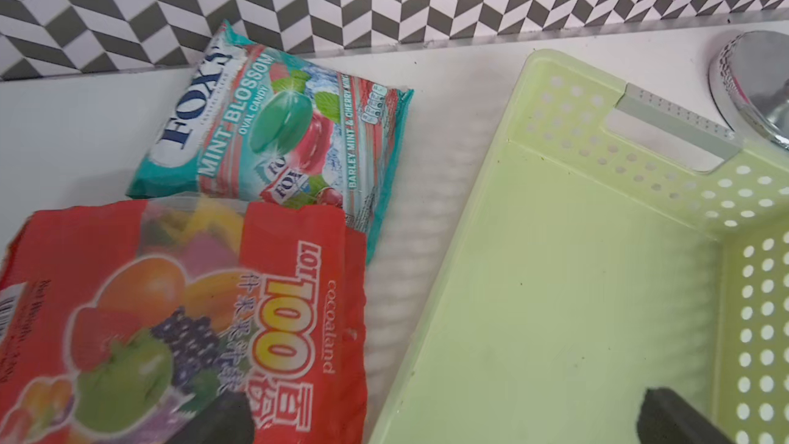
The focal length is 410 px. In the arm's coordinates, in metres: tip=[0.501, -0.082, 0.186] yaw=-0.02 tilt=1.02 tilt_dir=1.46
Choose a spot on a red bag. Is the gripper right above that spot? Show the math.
Red bag: at (157, 303)
Where the gripper would land: (386, 409)
Offset right in the image ≈ -0.114 m
Offset up in the image ≈ 0.042 m
Image right, in the arm's axes = (cos(yaw), sin(yaw)) = (cos(-0.02), sin(-0.02)) = (1.000, -0.020)
Image up, in the arm's axes = (-sin(yaw), cos(yaw)) = (0.020, 1.000)
Move = offset right * image right + offset up * image up = -0.114 * (1.000, -0.020) + 0.042 * (0.020, 1.000) = (-0.113, 0.044) m
New position = tip + move = (0.501, -0.082) + (-0.113, 0.044) = (0.388, -0.038) m
Length of the move = sqrt((-0.113)^2 + 0.044^2) = 0.121 m
Lined up (within 0.02 m)? 0.121 >= 0.02, so no
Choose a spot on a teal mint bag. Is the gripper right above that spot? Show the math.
Teal mint bag: at (279, 130)
Where the gripper would land: (386, 409)
Offset right in the image ≈ -0.079 m
Offset up in the image ≈ 0.161 m
Image right, in the arm's axes = (cos(yaw), sin(yaw)) = (cos(-0.02), sin(-0.02)) = (1.000, -0.020)
Image up, in the arm's axes = (-sin(yaw), cos(yaw)) = (0.020, 1.000)
Move = offset right * image right + offset up * image up = -0.079 * (1.000, -0.020) + 0.161 * (0.020, 1.000) = (-0.076, 0.163) m
New position = tip + move = (0.501, -0.082) + (-0.076, 0.163) = (0.425, 0.081) m
Length of the move = sqrt((-0.076)^2 + 0.163^2) = 0.180 m
Lined up (within 0.02 m)? 0.180 >= 0.02, so no
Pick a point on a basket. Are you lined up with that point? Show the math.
Basket: at (629, 272)
Where the gripper would land: (386, 409)
Offset right in the image ≈ 0.179 m
Offset up in the image ≈ 0.085 m
Image right, in the arm's axes = (cos(yaw), sin(yaw)) = (cos(-0.02), sin(-0.02)) = (1.000, -0.020)
Image up, in the arm's axes = (-sin(yaw), cos(yaw)) = (0.020, 1.000)
Move = offset right * image right + offset up * image up = 0.179 * (1.000, -0.020) + 0.085 * (0.020, 1.000) = (0.181, 0.081) m
New position = tip + move = (0.501, -0.082) + (0.181, 0.081) = (0.682, -0.001) m
Length of the move = sqrt(0.181^2 + 0.081^2) = 0.198 m
Lined up (within 0.02 m)? 0.198 >= 0.02, so no
